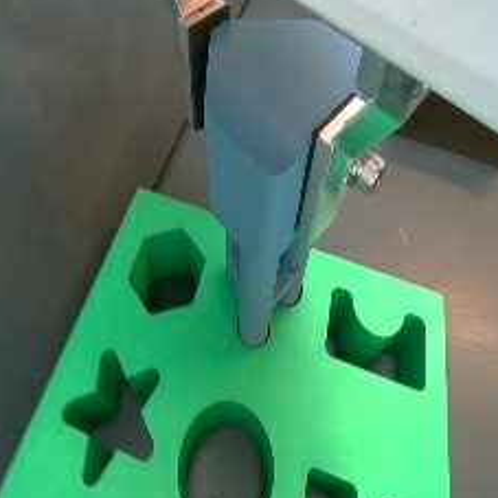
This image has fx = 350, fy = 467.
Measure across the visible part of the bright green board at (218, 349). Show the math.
Actual size ≈ 24.1 cm
Opposite edges: (64, 349), (444, 349)
Size in the image = 444 - 64 = 380 px
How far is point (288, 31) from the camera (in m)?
0.154
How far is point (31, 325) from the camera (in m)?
0.244
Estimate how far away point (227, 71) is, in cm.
13.8
